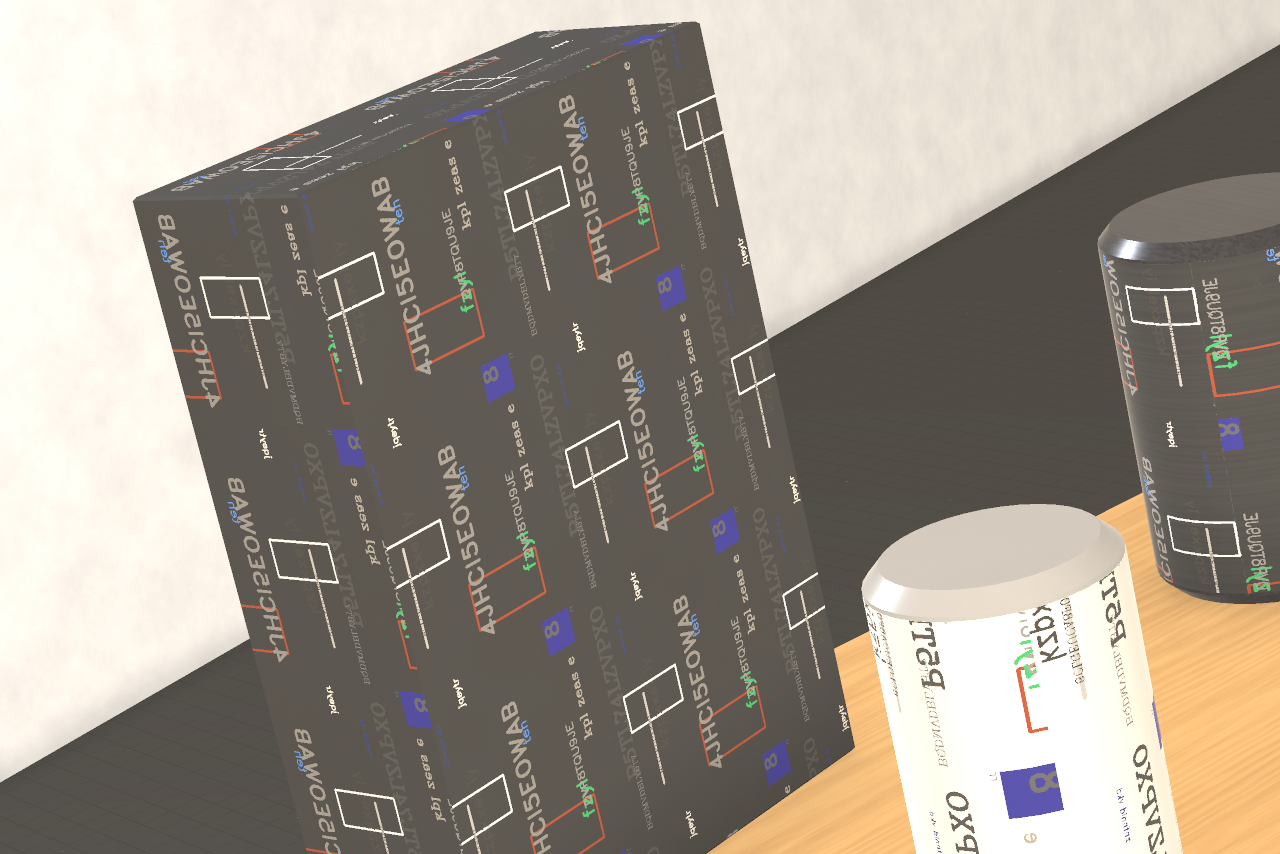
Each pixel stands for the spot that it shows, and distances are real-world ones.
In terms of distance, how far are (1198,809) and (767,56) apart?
3674 millimetres

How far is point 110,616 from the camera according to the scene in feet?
11.864

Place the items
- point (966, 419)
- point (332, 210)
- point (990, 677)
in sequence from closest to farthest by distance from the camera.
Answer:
point (990, 677)
point (332, 210)
point (966, 419)

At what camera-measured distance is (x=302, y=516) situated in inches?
31.95

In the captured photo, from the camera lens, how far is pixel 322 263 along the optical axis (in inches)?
30.60

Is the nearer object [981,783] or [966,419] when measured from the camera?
[981,783]

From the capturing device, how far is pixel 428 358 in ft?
2.637

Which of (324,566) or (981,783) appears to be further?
(324,566)

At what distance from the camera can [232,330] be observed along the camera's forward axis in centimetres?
80.3

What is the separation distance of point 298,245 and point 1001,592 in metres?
0.211

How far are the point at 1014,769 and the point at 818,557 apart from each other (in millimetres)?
2969

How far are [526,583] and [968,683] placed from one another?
0.203 meters

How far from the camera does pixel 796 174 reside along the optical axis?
4528 millimetres

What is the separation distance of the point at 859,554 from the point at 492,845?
278.8cm

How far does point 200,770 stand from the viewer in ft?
11.192

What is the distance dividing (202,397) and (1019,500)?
2882 millimetres

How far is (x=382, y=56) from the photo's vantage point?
3.917 meters

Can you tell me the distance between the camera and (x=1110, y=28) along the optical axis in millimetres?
5121

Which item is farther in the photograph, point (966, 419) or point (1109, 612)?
point (966, 419)

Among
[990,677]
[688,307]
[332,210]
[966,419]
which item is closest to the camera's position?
[990,677]

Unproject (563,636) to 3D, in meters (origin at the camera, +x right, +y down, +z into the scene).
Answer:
(-0.019, 0.052, 0.842)

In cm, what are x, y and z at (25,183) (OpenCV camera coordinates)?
(-64.2, -25.5, 351.5)

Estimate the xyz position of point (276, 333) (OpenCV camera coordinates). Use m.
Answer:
(-0.086, -0.022, 0.793)
